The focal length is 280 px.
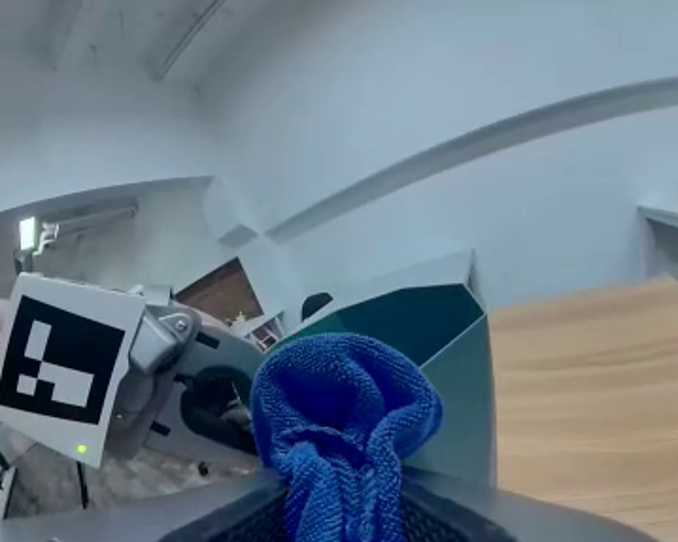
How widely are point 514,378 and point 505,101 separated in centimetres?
184.0

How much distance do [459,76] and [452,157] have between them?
21.32 inches

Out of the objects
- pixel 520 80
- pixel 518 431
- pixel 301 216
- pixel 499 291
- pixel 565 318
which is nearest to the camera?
pixel 518 431

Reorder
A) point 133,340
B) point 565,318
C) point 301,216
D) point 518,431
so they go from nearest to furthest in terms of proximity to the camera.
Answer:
point 133,340 < point 518,431 < point 565,318 < point 301,216

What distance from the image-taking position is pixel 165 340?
141mm

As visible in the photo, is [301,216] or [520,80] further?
[301,216]

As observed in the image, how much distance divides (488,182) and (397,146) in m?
0.67

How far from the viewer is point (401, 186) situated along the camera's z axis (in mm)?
2132

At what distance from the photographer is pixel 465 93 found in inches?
66.27

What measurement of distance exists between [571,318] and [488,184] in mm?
1507

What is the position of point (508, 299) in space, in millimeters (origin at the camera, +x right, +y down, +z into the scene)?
(1285, 179, 1978)

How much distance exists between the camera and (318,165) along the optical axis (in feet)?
7.57

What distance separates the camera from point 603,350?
1.430 feet

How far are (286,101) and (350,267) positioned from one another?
1.50 m

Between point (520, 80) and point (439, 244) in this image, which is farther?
point (439, 244)

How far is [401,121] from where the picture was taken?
1.93 meters

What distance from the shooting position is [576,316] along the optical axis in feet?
1.95

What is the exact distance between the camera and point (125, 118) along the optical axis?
1.95 metres

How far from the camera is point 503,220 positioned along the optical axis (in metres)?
1.86

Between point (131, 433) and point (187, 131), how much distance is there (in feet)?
9.75

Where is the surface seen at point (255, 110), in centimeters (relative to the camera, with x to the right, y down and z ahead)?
(-71.7, -142.5, 239.2)

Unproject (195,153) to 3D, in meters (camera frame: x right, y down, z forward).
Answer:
(-1.290, -1.100, 2.452)

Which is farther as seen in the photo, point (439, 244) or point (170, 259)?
point (170, 259)
